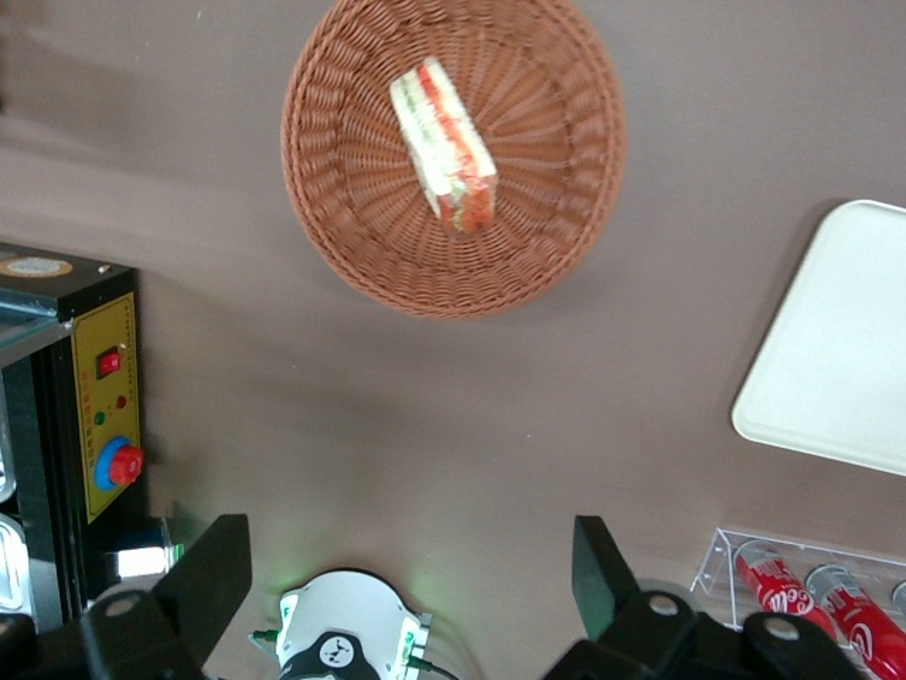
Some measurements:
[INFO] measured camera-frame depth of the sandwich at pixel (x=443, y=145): 41.8 cm
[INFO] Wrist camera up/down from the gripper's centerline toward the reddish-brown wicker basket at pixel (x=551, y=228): up
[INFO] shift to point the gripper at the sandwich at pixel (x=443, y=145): right by 0.4 cm / up by 16.2 cm
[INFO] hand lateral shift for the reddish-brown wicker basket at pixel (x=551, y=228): right by 10.4 cm
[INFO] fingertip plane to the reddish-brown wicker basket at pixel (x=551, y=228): 37.9 cm
